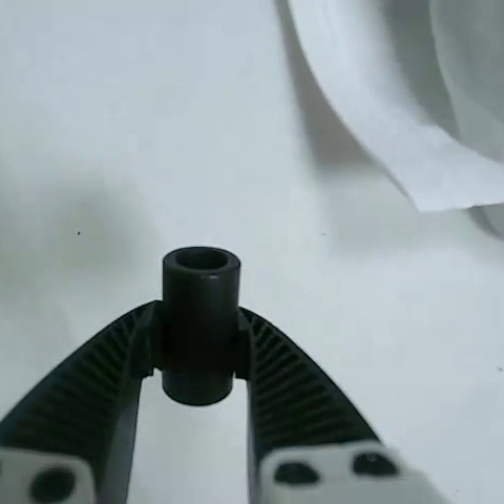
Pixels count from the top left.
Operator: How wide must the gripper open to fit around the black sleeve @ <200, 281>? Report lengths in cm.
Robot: 2.2 cm
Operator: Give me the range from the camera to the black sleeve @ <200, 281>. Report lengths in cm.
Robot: 11.7 cm
